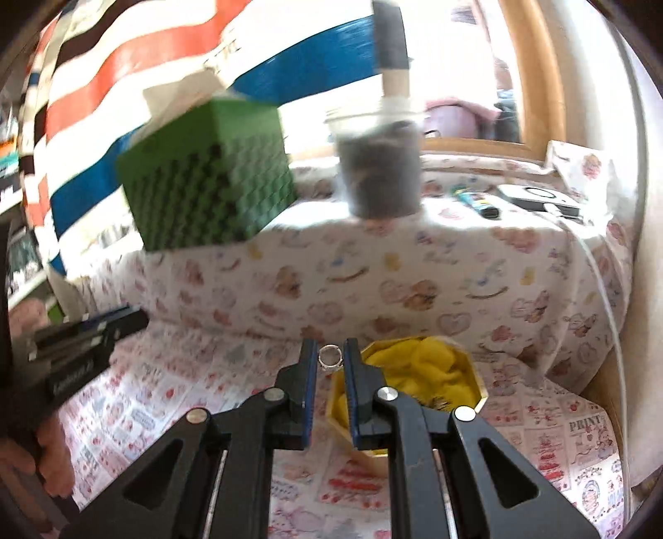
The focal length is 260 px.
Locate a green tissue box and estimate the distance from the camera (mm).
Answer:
(207,174), 186 mm

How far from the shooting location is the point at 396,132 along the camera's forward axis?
175 millimetres

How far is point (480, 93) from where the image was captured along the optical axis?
0.255 m

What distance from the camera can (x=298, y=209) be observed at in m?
0.276

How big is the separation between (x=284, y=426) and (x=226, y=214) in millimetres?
190

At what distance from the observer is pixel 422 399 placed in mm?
189

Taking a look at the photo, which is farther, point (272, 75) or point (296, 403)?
point (272, 75)

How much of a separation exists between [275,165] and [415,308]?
21.4cm

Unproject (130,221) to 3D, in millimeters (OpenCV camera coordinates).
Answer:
(-444, -130, 425)

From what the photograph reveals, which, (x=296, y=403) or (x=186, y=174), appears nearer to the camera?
(x=296, y=403)

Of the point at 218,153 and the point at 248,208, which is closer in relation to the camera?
the point at 218,153

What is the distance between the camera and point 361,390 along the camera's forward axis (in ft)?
0.259

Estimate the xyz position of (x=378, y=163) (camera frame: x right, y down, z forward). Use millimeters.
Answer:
(40, -96, 192)

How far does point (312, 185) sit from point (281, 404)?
0.285 metres

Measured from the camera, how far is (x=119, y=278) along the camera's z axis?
35.1 centimetres

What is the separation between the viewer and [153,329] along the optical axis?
35.8 centimetres

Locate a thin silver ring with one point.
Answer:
(330,357)

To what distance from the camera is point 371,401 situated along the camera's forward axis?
0.074 meters

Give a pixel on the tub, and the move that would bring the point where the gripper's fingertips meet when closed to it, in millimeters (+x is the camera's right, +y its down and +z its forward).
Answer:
[377, 170], offset (39, -127, 66)

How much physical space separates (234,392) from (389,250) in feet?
0.701

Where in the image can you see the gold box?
(482, 396)
